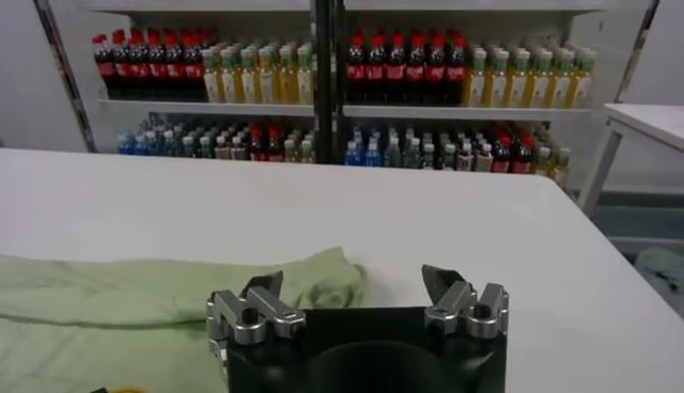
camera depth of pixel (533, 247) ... 45.2 cm
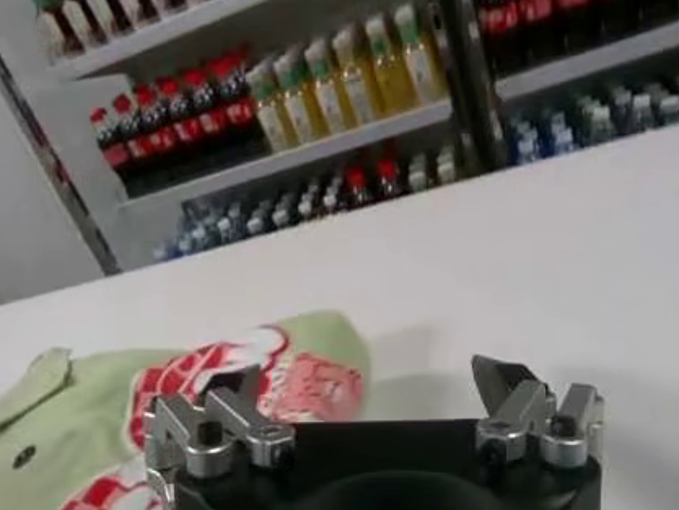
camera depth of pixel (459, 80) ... 107.3 cm
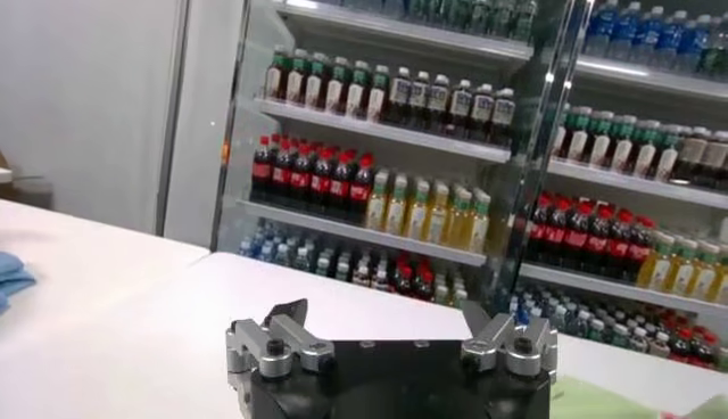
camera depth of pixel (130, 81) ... 194.4 cm
